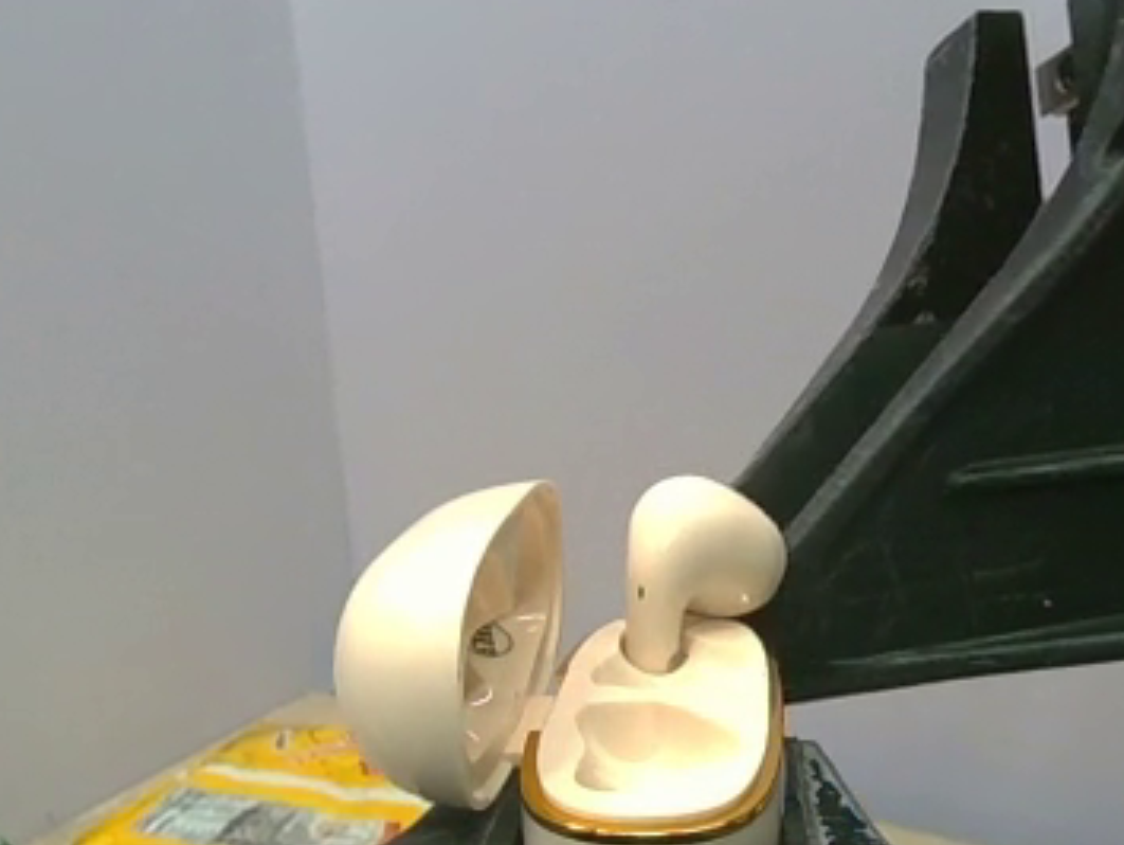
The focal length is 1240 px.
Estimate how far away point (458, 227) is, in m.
0.81
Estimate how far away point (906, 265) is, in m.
0.20
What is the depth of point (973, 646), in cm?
15.1
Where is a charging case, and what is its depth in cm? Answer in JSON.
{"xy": [646, 773], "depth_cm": 11.1}
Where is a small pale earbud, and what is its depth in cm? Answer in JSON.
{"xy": [703, 541], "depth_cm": 13.4}
